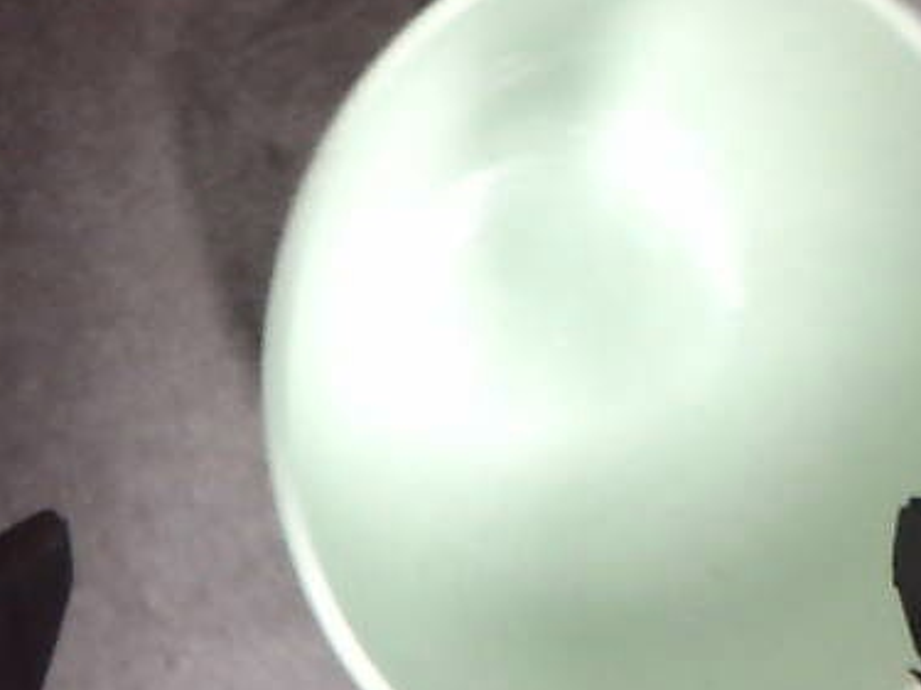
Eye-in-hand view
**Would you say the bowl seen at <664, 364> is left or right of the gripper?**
right

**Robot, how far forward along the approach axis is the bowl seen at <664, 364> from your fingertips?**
9.9 centimeters

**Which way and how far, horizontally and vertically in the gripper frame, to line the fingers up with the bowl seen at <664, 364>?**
3.5 centimeters to the right; 2.6 centimeters down

